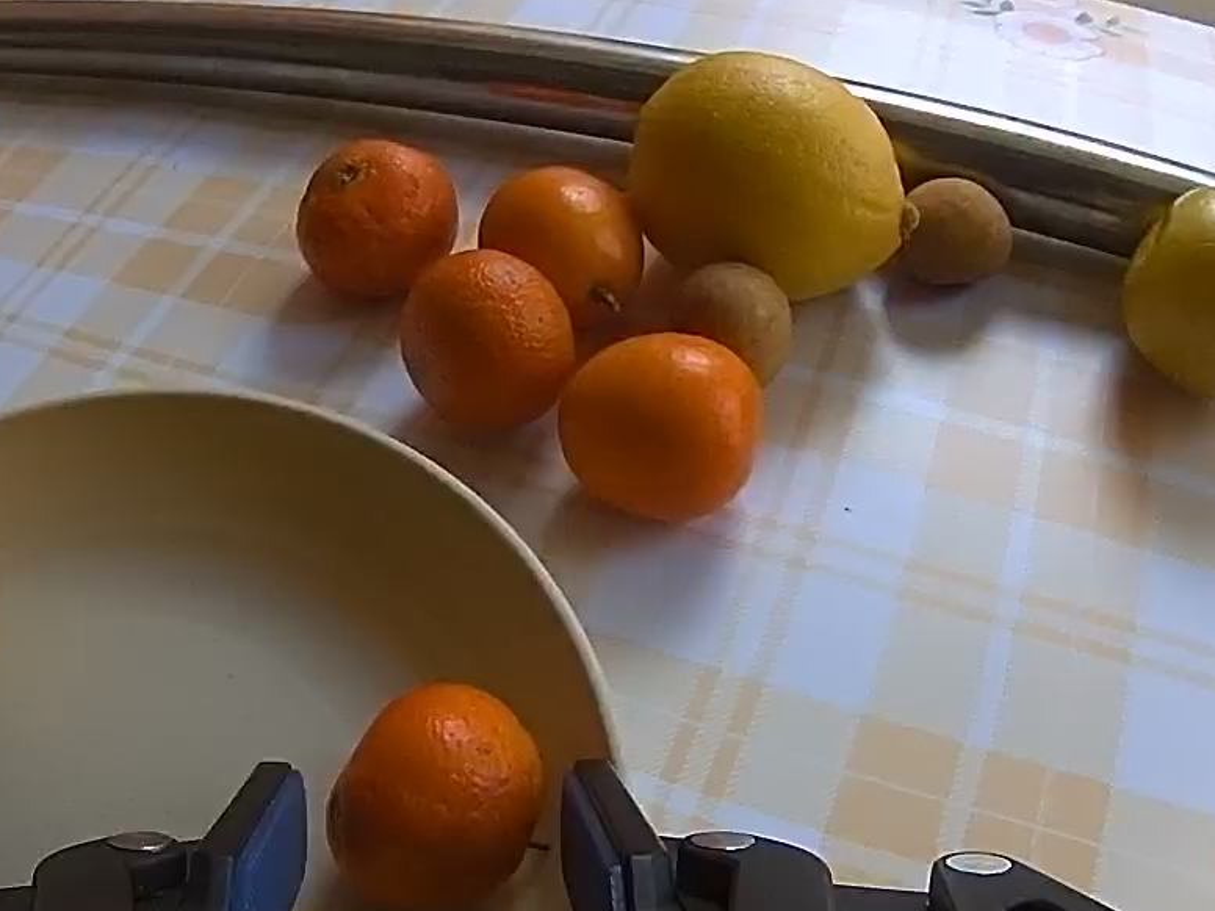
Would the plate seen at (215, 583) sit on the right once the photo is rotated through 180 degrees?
yes
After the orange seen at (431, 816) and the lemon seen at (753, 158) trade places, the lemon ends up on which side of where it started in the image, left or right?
left
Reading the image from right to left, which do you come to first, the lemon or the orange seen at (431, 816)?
the lemon
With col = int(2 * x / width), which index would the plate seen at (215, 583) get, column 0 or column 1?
column 0
